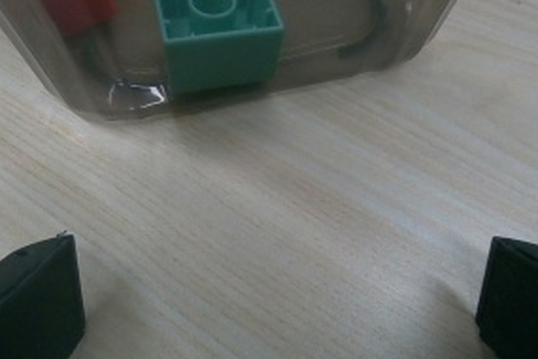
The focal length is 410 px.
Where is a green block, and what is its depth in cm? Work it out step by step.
Position in the image: (221, 31)
Edge pixels: (164, 46), (282, 27)
Span in the image = sqrt((282 - 164)^2 + (46 - 27)^2) = 120 px
Physical span: about 3.0 cm
Distance = focal length * physical span / span in the image = 410 * 3.0 / 120 = 10.2 cm
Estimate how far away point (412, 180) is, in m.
0.12
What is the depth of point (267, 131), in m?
0.12
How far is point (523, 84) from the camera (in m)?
0.13
